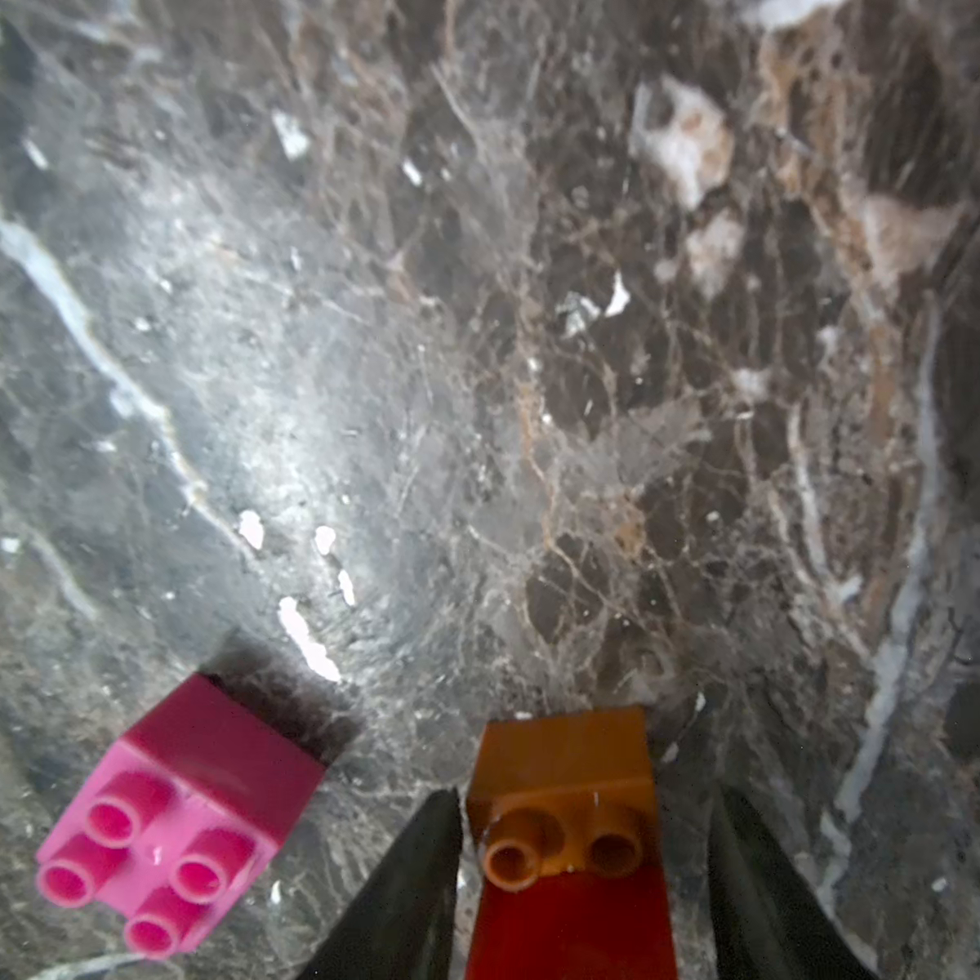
Query: What's the distance from my viewpoint to the red brick located at column 569, row 924? Give it in centimetres.
Result: The camera is 8.6cm from the red brick located at column 569, row 924.
Query: Check the distance from my fingertips to the pink brick located at column 179, row 821. Give it in centimetres.
Result: I estimate 6.8cm.
Query: Measure the sideways offset of the red brick located at column 569, row 924 from the jaws. Give it in centimetres.
Result: About 0.1cm to the left, I think.
Query: In the wrist-mounted camera's picture, how far above or below the tool's aim does the orange brick located at column 563, row 764 appear? Give it in centimetres.
Result: 0.8cm up in the wrist view.
Query: I'd like to know the vertical offset, gripper frame, from my fingers' line to the red brick located at column 569, row 924. Give it in centimetres.
Result: 0.6cm down in the tool frame.
